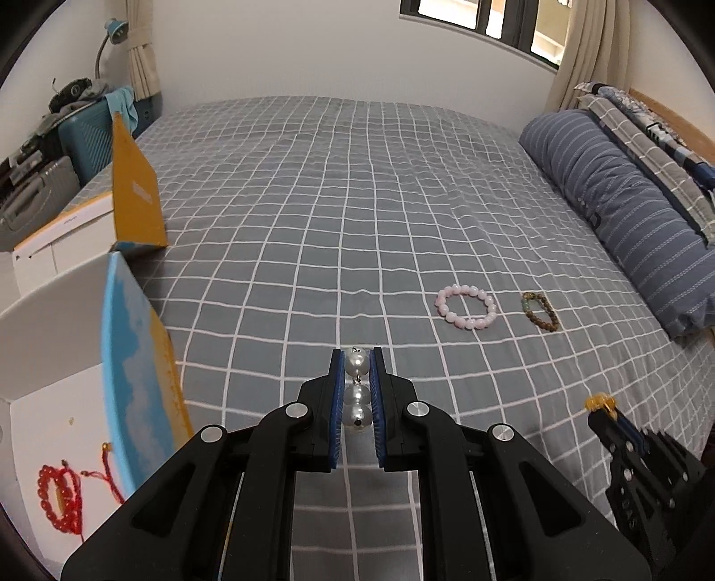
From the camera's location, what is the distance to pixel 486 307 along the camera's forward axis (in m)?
0.307

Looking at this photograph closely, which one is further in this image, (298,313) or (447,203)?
(447,203)

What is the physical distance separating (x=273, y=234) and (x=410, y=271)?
0.630ft

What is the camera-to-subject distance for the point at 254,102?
774 millimetres

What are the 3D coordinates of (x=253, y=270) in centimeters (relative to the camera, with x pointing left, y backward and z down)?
(12.2, -31.2, -2.7)

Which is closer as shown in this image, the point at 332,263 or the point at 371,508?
the point at 371,508

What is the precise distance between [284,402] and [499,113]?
1.245 meters

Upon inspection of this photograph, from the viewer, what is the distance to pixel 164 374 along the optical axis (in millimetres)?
176

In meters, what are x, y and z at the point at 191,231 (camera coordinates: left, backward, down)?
(0.252, -0.362, -0.096)

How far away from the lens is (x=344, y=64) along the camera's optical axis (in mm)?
749

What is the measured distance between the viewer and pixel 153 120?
0.767 metres

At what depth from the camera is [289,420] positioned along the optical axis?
0.229ft

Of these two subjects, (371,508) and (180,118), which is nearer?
(371,508)

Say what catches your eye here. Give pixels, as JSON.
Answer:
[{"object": "white pearl bracelet", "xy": [356, 363]}, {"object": "red bead bracelet", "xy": [58, 496]}, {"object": "brown wooden bead bracelet", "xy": [542, 312]}, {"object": "open white box", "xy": [49, 393]}, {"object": "pink bead bracelet", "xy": [467, 307]}]

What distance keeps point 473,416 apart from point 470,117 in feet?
3.555

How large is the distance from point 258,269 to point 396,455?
291 mm

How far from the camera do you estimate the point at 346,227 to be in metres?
0.394

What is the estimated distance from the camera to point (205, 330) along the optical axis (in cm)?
24.5
